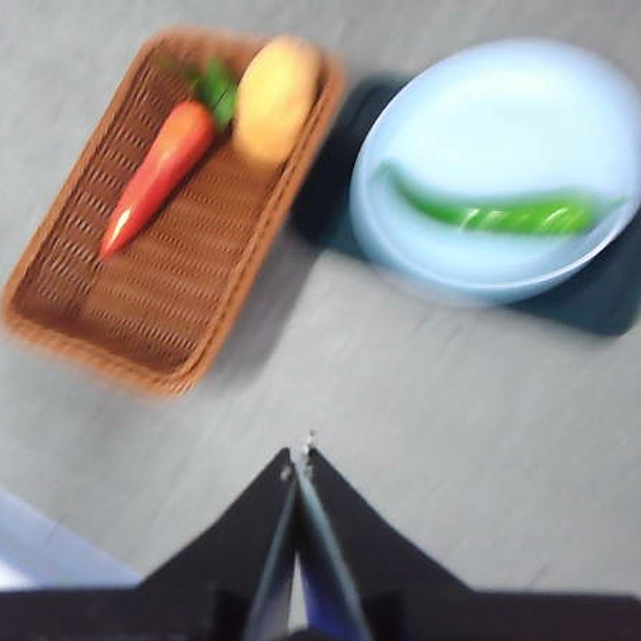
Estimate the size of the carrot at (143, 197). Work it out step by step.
Physical size ≈ 14.9 cm
Endpoints: (104, 258), (204, 107)
Size in pixels = √((204 − 104)² + (258 − 107)²) = 181 px
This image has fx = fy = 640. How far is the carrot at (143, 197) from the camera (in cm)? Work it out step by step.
Depth = focal length × physical size ÷ size in pixels = 640 × 14.9 ÷ 181 = 52.7 cm
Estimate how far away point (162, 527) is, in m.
0.473
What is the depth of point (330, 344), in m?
0.487
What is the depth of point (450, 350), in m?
0.460
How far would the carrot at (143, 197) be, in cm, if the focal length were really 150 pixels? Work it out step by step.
Depth = focal length × physical size ÷ size in pixels = 150 × 14.9 ÷ 181 = 12.3 cm
